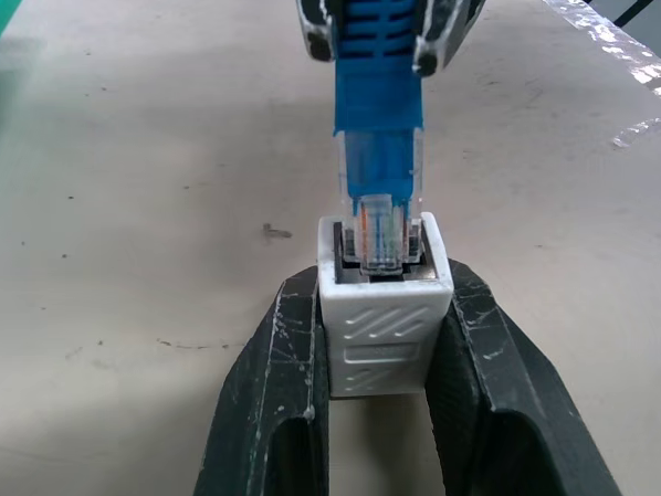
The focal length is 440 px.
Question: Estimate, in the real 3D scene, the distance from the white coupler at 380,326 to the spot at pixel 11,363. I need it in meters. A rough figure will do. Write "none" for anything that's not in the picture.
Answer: About 0.08 meters.

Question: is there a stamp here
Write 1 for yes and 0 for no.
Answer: 0

